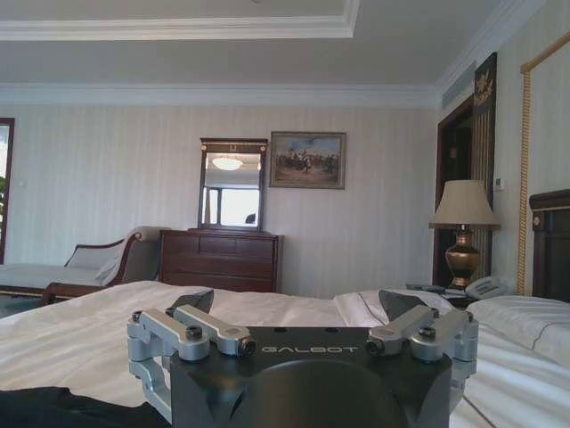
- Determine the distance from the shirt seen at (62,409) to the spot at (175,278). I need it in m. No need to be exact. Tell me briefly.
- Looks like 2.8 meters.
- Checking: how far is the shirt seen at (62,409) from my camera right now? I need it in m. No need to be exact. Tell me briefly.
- Around 0.6 meters.
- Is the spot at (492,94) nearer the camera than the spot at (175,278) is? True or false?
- true
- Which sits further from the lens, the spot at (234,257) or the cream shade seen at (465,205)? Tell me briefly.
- the spot at (234,257)
